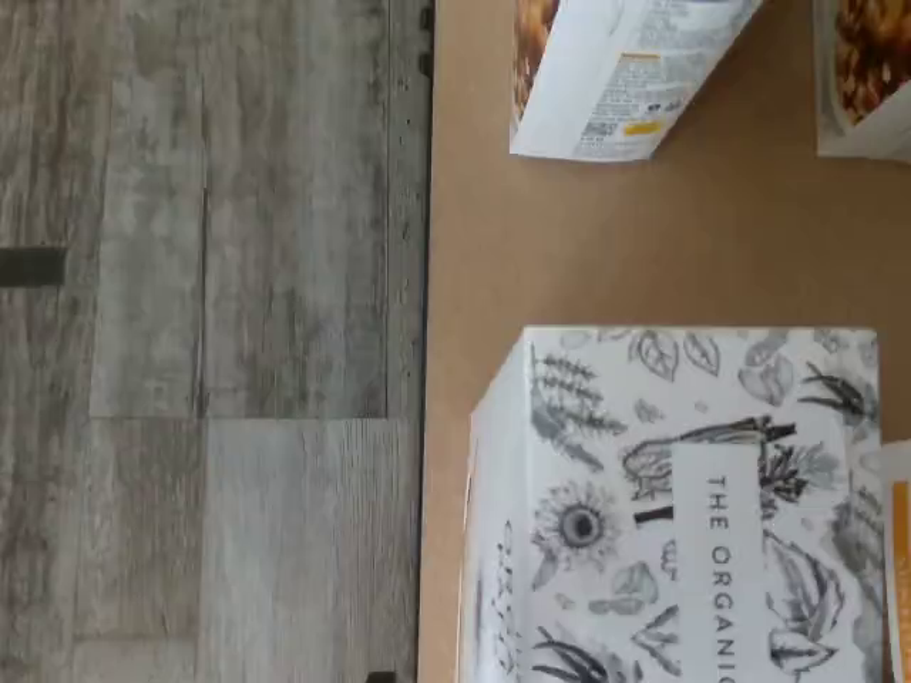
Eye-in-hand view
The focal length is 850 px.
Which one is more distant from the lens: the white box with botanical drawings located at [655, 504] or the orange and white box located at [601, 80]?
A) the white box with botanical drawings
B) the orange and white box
B
